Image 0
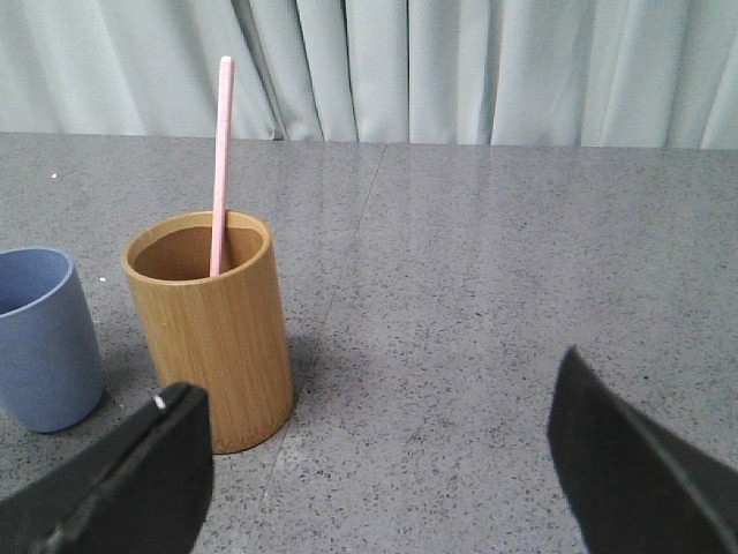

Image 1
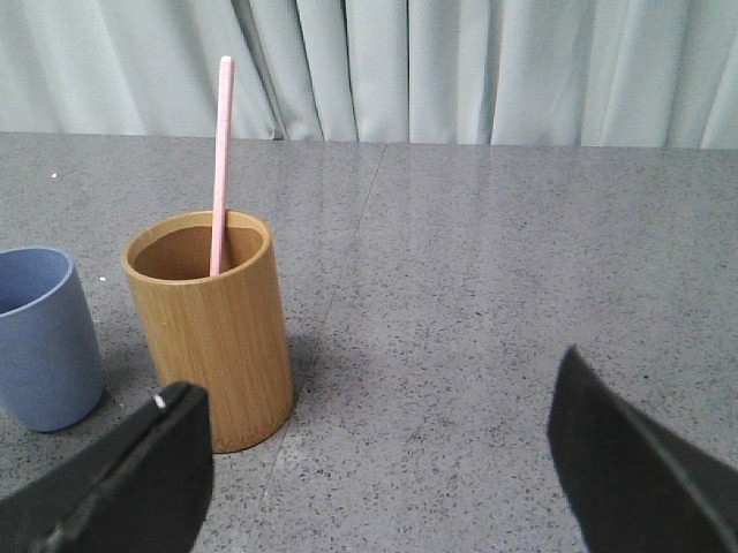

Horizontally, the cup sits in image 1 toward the left.
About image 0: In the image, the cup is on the left.
